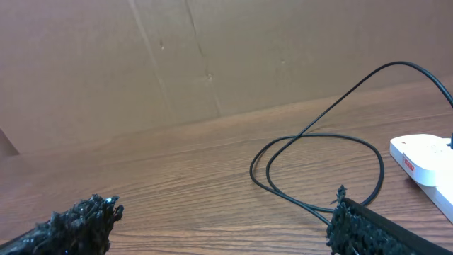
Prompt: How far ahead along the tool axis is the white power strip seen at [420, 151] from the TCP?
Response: approx. 17.9 cm

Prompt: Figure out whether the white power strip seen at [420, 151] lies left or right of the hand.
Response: right

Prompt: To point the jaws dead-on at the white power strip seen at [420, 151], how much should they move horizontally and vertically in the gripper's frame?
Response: 24.8 cm to the right / 7.8 cm down

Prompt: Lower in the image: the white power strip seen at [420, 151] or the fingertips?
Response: the fingertips

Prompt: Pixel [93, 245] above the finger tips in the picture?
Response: no

